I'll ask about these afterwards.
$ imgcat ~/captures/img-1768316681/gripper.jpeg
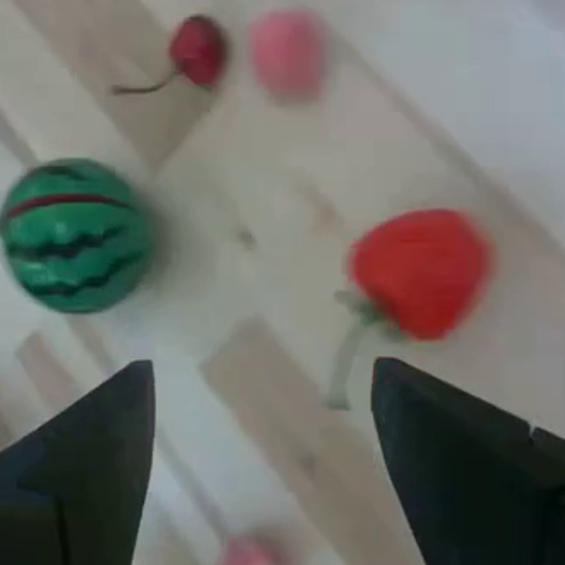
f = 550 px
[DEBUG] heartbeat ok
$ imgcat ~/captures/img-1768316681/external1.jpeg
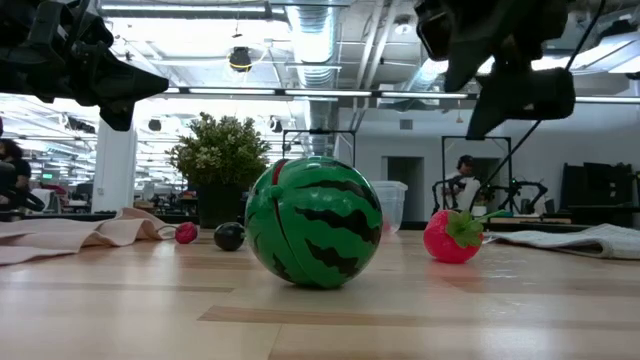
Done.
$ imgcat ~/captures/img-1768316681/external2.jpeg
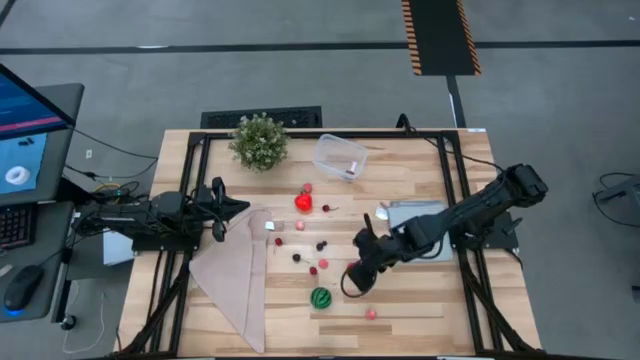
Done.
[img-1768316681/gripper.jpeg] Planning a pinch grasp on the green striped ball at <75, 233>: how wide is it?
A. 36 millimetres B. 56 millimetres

B

